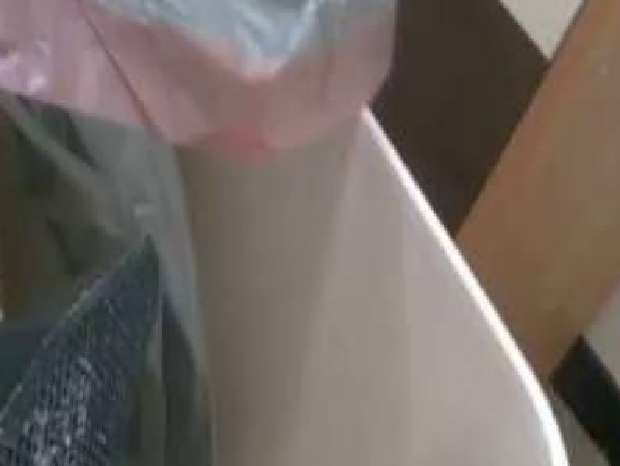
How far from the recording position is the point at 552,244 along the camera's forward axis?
53.3 centimetres

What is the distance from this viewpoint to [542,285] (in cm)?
56.8

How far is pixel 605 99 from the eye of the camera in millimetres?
443

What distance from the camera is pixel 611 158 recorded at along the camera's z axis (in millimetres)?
505

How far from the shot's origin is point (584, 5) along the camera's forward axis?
38.9 cm

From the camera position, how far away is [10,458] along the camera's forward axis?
8.8 centimetres

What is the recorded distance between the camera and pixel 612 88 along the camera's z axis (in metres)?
0.44

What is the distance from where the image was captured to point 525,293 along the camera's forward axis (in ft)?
1.81

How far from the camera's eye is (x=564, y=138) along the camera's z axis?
1.449 ft
